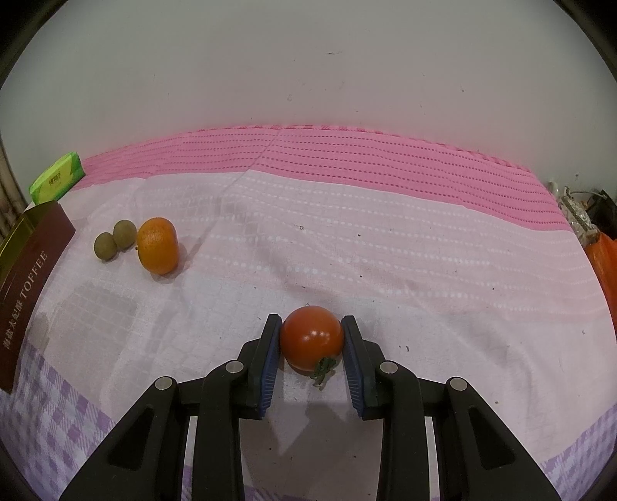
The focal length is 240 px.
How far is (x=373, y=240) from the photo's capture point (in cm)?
17.1

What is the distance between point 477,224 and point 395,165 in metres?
0.115

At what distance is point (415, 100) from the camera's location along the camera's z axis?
261 mm

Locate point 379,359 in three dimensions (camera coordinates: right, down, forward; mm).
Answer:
(28, 40, 86)

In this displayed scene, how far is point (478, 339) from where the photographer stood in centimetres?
11.8

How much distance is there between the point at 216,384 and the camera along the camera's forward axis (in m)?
0.068

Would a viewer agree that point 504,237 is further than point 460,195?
No

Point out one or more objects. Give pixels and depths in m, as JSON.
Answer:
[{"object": "pink cloth", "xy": [328, 162], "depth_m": 0.247}, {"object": "red tomato", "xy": [311, 337], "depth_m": 0.098}]

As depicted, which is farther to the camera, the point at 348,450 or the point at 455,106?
the point at 455,106

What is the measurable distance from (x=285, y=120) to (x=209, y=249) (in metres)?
0.261

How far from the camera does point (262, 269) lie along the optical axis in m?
0.151

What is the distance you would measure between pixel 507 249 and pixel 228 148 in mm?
346

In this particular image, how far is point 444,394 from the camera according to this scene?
65mm

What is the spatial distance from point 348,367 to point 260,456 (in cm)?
6.2

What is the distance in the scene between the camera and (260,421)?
3.71 inches

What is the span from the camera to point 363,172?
0.235 m

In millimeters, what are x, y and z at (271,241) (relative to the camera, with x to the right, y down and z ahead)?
(-26, -13, 165)

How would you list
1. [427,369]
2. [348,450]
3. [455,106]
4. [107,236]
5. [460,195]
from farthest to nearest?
1. [455,106]
2. [460,195]
3. [107,236]
4. [427,369]
5. [348,450]
